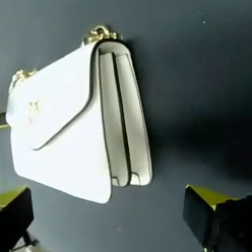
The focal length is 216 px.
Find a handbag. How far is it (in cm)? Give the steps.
Location: (76, 122)
Endpoints: (64, 56), (89, 201)
Size in the image = sqrt((89 - 64)**2 + (201 - 56)**2) = 147 px
Physical size ~ 13.1 cm
Distance = focal length * physical size / size in the image = 216 * 13.1 / 147 = 19.2 cm
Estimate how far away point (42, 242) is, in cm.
45.1
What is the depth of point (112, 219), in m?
0.242
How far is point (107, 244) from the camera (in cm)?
25.6
